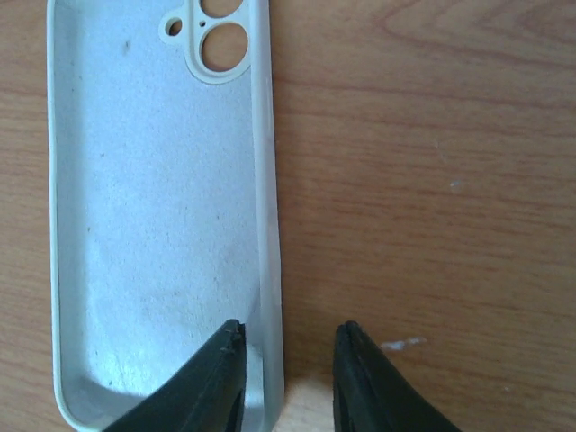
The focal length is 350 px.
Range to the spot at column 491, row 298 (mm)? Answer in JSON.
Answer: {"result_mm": 88}
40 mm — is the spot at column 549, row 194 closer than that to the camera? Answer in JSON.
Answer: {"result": false}
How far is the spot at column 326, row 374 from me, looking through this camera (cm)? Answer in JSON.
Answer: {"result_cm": 9.9}
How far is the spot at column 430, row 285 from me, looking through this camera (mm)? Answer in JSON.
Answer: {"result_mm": 92}
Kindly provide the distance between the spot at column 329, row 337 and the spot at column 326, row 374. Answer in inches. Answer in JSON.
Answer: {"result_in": 0.4}
